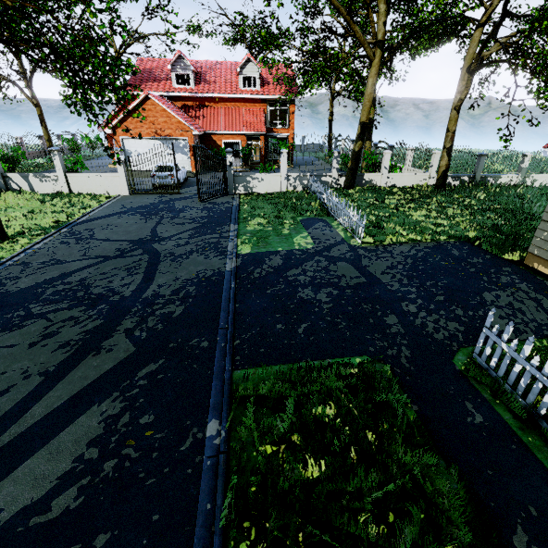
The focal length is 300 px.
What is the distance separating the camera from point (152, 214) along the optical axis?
1434cm

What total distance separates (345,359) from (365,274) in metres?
3.65

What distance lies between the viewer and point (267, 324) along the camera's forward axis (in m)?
6.50

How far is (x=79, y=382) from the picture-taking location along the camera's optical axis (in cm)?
511

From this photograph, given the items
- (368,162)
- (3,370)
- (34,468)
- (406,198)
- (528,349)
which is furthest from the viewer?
(368,162)

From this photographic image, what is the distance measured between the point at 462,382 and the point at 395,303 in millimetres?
2487

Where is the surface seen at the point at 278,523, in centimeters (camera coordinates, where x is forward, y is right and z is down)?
(319, 5, 267)

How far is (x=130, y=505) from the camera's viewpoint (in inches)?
137

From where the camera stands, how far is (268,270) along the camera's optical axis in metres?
8.83

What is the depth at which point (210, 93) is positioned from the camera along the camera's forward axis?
88.9ft

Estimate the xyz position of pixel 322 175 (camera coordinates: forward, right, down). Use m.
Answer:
(18.76, 3.13, -6.29)

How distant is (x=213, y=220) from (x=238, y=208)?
2.25m

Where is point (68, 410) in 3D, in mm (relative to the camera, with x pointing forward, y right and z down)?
(4625, -3131, 2079)

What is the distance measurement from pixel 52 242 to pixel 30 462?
936cm

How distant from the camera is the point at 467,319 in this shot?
640cm

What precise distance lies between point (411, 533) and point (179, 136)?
86.4 ft

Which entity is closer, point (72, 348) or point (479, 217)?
point (72, 348)

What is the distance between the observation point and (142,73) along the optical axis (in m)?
28.1

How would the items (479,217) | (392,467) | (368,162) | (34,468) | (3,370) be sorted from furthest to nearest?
(368,162)
(479,217)
(3,370)
(34,468)
(392,467)

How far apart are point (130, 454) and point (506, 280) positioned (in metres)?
9.42

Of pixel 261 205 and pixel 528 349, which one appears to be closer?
pixel 528 349

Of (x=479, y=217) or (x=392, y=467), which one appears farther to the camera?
(x=479, y=217)

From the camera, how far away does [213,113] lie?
27783 mm
